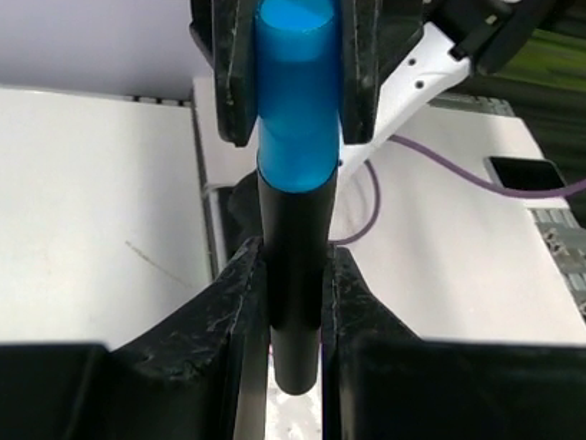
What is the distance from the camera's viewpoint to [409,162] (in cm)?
84.3

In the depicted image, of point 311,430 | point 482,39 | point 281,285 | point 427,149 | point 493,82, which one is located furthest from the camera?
point 493,82

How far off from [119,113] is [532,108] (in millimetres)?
2408

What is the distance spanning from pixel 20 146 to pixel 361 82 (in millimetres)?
634

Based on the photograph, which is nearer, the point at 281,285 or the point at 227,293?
the point at 227,293

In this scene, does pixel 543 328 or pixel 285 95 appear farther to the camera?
pixel 543 328

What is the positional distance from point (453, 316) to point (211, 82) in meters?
0.449

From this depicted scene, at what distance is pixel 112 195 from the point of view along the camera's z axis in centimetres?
64.3

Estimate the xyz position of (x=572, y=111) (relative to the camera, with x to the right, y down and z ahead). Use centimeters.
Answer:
(141.9, -55.2, 275.6)

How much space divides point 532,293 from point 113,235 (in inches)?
21.83

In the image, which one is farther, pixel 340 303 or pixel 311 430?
pixel 311 430

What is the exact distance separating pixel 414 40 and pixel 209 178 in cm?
55.3

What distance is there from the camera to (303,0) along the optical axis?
9.4cm

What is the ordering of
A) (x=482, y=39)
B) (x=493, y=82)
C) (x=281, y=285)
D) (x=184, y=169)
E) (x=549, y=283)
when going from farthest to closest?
(x=493, y=82), (x=549, y=283), (x=184, y=169), (x=482, y=39), (x=281, y=285)

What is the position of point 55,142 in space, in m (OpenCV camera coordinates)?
(-0.274, -0.090, 0.658)

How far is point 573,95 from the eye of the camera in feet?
9.393

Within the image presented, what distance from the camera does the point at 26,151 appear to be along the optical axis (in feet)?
2.095

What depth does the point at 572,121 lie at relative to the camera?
2699 mm

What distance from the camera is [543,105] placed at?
270.1 centimetres

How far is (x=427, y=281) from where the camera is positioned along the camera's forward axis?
722mm

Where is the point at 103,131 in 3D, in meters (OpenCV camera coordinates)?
(-0.230, -0.108, 0.691)

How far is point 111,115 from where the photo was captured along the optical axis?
708mm

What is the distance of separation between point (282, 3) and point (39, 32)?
2.228 ft
